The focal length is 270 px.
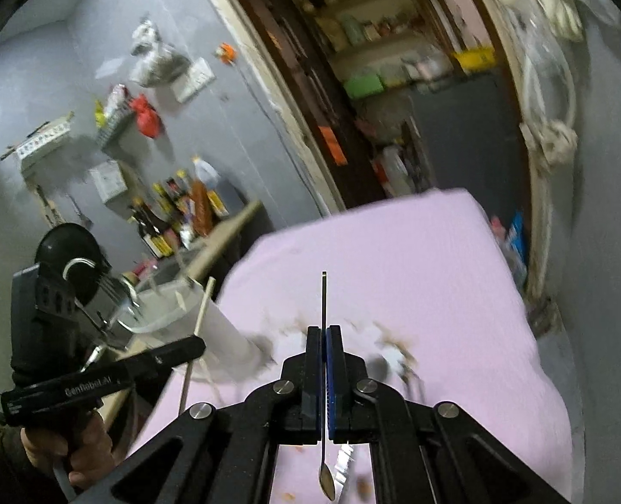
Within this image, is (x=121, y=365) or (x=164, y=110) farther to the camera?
(x=164, y=110)

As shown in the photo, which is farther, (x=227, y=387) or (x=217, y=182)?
(x=217, y=182)

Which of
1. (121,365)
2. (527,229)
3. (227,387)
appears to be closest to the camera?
(121,365)

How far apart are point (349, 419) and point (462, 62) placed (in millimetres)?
1347

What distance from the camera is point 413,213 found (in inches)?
16.58

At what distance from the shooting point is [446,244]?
13.00 inches

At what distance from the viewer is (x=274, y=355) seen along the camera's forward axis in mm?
310

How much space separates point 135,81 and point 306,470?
1.08 m

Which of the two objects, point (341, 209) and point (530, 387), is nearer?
point (530, 387)

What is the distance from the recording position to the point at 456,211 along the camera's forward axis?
1.231 ft

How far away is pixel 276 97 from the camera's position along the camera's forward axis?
0.69 meters

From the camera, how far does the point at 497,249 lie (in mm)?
281

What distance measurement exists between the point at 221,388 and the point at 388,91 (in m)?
1.98

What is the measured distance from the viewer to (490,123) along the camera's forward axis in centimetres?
80.9

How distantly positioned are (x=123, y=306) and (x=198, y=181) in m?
0.60

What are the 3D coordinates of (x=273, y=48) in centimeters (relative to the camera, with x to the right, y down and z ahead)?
(-12.5, -66.8, 67.2)

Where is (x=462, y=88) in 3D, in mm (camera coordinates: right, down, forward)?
(585, -658, 769)

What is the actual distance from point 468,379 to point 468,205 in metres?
0.30

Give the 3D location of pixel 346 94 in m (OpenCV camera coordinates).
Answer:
(0.241, -1.086, 1.585)

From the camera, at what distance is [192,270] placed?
26.51 inches

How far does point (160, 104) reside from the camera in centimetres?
76.6

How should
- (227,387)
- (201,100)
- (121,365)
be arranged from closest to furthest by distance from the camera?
(121,365), (227,387), (201,100)

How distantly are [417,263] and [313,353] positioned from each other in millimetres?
275
